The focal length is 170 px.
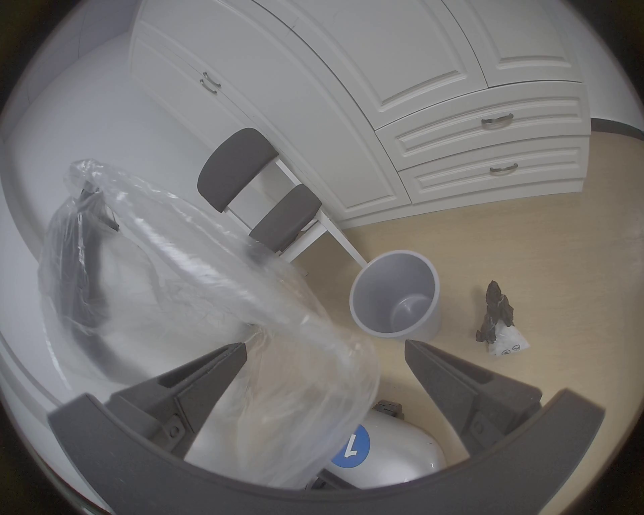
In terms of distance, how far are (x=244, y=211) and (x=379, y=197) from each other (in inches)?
36.08

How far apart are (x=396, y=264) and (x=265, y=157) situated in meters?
0.652

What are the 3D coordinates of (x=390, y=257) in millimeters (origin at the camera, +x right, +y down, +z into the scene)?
(185, -2, 456)

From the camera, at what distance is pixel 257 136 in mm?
604

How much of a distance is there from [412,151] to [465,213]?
0.343 metres

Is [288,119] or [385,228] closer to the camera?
[288,119]

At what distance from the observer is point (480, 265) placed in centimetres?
45.7

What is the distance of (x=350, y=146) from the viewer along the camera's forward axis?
0.597 m

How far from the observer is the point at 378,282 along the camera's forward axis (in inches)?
20.21

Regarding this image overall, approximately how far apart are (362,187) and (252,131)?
53.7 centimetres

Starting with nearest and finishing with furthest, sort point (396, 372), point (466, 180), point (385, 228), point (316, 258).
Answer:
1. point (396, 372)
2. point (466, 180)
3. point (385, 228)
4. point (316, 258)

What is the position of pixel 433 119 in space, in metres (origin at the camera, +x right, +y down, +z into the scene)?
(0.344, -0.426, 0.390)

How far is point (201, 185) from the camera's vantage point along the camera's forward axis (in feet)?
2.127

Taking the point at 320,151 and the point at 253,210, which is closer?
the point at 320,151

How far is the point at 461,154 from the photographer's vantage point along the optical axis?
43.9cm

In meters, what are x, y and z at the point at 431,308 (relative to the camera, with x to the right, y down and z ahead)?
(0.217, 0.099, 0.303)

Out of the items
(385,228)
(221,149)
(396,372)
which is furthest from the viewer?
(385,228)

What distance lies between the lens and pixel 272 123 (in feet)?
1.972

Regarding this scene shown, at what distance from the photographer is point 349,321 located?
69.3 cm

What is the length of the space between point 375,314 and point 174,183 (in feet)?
4.303

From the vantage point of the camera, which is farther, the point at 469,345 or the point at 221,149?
the point at 221,149

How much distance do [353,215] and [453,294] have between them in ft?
2.074

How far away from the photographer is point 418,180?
0.608m
